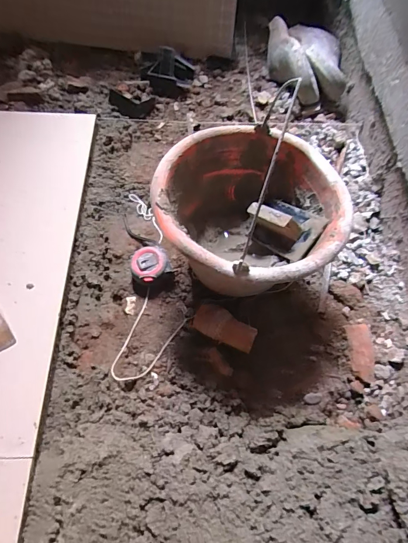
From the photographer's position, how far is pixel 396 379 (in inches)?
20.68

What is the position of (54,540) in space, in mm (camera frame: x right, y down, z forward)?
(-159, 287, 391)

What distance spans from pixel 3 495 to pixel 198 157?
1.566 ft

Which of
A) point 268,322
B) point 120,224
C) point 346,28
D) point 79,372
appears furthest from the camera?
point 346,28

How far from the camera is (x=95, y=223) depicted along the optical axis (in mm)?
625

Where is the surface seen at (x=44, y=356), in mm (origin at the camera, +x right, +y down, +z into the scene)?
(-212, 113, 487)

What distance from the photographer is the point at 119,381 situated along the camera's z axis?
506 millimetres

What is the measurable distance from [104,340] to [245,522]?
11.45 inches

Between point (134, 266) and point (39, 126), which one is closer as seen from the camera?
point (134, 266)

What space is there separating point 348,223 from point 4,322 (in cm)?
46.3

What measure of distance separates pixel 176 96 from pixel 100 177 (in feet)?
0.948

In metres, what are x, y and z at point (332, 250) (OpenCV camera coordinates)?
(0.151, -0.025, 0.429)

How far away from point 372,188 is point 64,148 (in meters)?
0.557

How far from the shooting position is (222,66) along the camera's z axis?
33.79 inches

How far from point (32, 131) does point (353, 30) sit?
65.3cm

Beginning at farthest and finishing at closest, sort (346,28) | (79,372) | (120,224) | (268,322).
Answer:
(346,28)
(120,224)
(268,322)
(79,372)

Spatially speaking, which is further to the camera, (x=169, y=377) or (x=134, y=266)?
(x=134, y=266)

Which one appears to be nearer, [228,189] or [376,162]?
[228,189]

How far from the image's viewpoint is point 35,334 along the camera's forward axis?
1.641ft

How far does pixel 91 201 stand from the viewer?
64.2 centimetres

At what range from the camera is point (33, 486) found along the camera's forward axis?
42.0cm

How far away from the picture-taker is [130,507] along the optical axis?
413 mm

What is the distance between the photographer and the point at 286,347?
54.4 cm
